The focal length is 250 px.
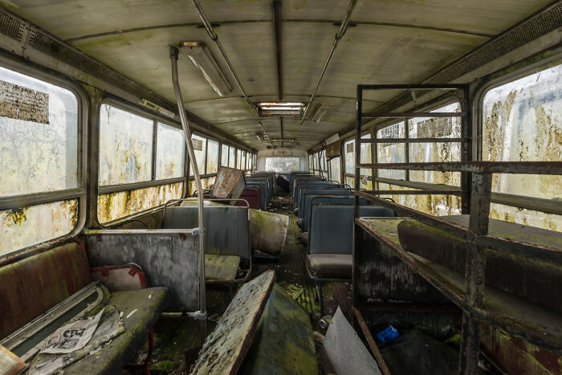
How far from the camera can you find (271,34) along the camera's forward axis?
7.11 feet

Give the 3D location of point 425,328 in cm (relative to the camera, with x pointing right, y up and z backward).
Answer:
(138, -134, -234)

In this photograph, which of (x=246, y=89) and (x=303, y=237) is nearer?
(x=246, y=89)

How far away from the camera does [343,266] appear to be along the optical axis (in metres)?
2.79

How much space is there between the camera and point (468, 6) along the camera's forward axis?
1688 mm

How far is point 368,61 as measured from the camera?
2.66 m

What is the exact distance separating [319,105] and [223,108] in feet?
6.02

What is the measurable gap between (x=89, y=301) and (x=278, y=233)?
97.7 inches

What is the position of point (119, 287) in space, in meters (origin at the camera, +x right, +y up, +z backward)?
(-1.68, -1.04, -2.55)

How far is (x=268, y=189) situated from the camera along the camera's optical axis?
27.2 feet

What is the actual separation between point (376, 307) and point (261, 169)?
14209mm

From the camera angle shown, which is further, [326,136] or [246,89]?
[326,136]

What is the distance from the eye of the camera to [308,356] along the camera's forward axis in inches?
60.5

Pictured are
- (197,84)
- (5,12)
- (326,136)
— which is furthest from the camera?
(326,136)

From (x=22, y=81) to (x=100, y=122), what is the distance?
2.84 feet

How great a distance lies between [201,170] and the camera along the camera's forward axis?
21.4 ft

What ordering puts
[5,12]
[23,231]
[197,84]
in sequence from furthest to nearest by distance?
[197,84]
[23,231]
[5,12]

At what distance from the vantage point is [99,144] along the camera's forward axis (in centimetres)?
285

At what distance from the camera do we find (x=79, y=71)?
246 centimetres

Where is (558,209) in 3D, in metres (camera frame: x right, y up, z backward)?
(2.00, -0.16, -1.77)

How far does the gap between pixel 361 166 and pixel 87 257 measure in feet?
9.38

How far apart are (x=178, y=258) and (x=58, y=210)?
4.07 feet

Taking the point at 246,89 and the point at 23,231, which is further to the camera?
the point at 246,89
